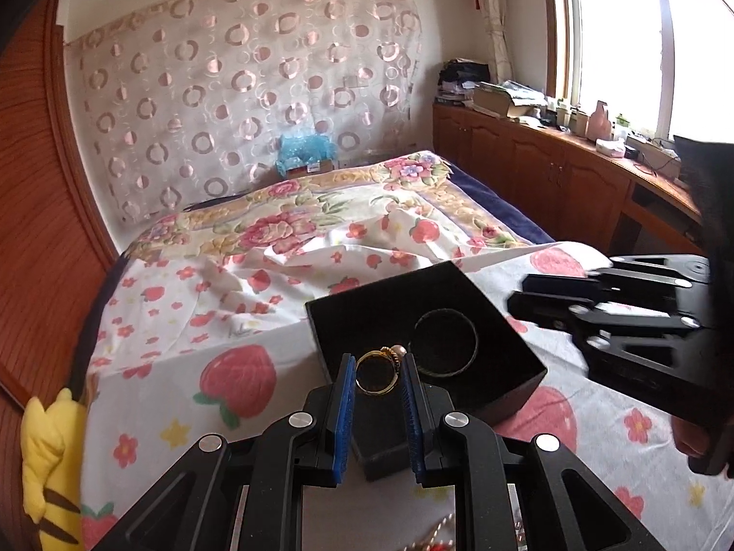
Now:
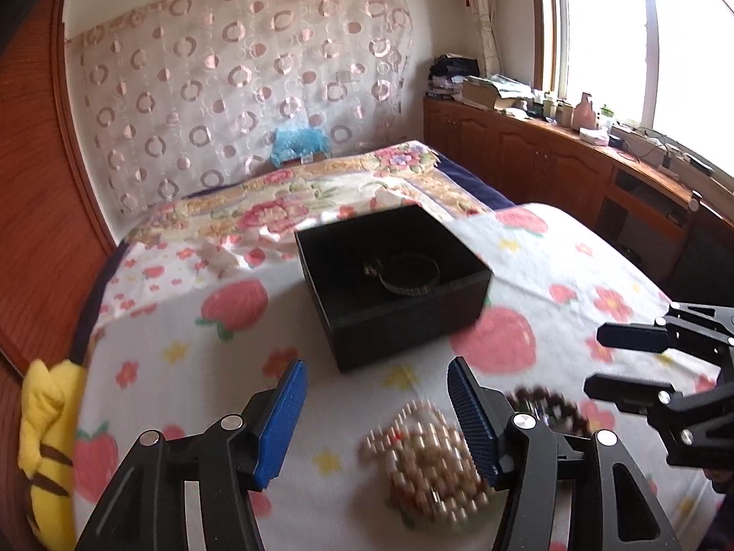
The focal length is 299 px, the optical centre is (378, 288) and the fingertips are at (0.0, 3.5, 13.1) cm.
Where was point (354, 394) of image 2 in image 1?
[384, 507]
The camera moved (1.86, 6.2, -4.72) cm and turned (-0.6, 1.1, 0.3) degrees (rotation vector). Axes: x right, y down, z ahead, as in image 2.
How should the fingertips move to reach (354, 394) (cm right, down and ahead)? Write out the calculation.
Match in image 1: (384, 507)
Lens distortion: too large to triangulate
Depth by eye ≈ 20.6 cm
Right of the camera ≈ -1.7 cm
Down from the camera ≈ 7.6 cm
Offset = (right, down, depth) - fingertips = (-1.7, 7.6, 20.6) - (0.0, 3.5, 13.1) = (-1.7, 4.1, 7.5) cm
Would the fingertips close on that exact spot? no
